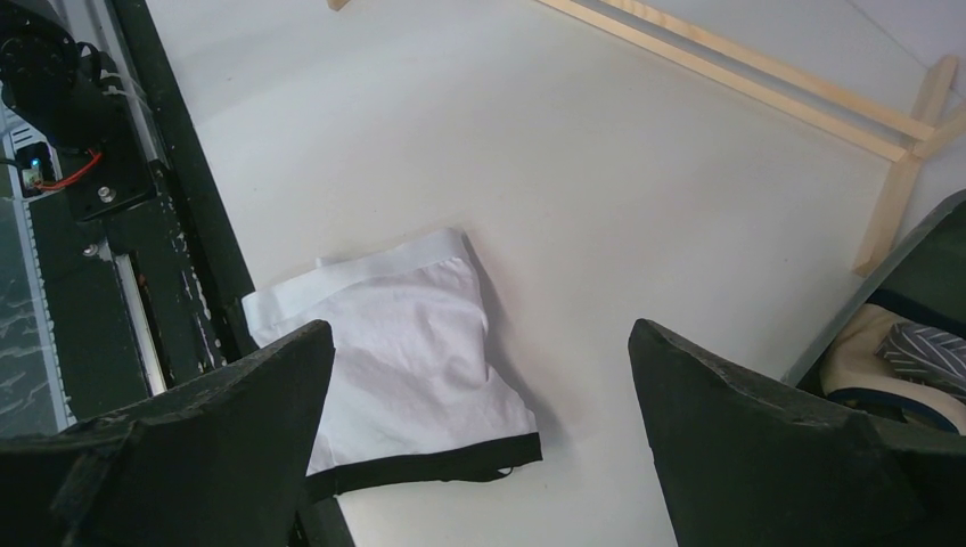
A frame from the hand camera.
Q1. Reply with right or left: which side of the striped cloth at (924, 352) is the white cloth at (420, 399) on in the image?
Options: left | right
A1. left

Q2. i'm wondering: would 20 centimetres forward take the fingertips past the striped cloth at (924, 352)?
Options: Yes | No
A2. Yes

